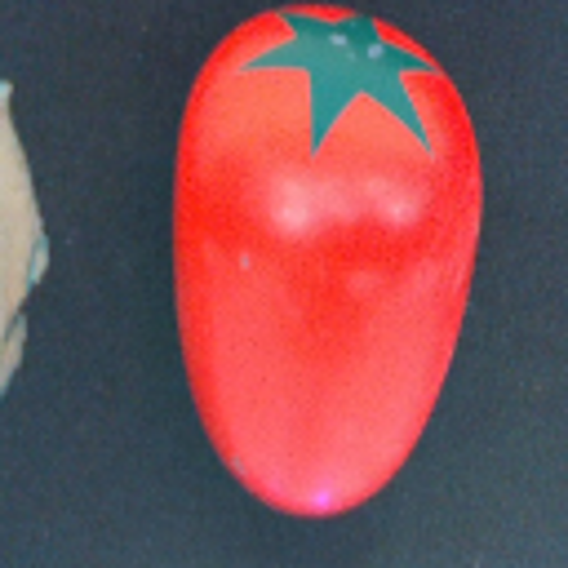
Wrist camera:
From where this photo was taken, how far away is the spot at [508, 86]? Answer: Approx. 105 mm.
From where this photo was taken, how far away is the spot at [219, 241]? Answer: Approx. 74 mm.
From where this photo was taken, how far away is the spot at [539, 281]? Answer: Approx. 122 mm.
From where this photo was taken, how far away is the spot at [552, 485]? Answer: Approx. 147 mm.
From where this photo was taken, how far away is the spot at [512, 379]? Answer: Approx. 133 mm.
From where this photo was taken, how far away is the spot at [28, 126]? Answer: Approx. 109 mm.
